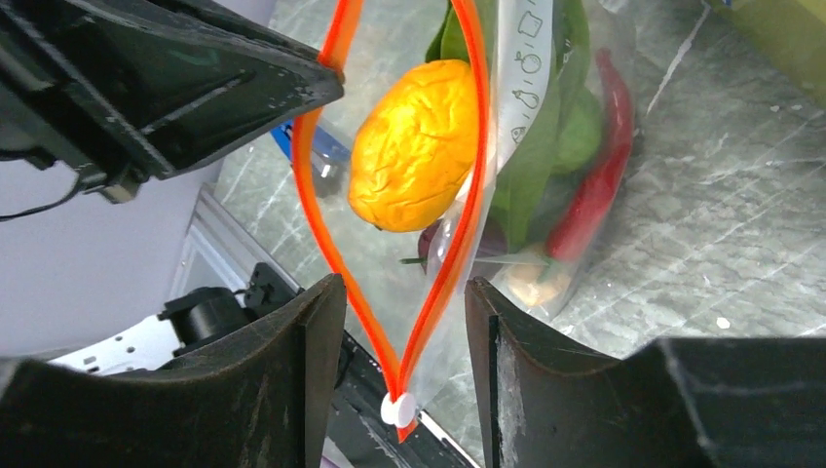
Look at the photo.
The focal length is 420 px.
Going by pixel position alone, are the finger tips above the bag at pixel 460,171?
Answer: No.
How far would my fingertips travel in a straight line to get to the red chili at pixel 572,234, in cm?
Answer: 18.5 cm, roughly.
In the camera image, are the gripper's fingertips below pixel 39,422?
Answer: No.
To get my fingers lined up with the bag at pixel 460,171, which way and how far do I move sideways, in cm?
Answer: It's 2.3 cm right.
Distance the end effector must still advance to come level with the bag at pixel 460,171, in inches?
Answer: Estimated 2.5 in.
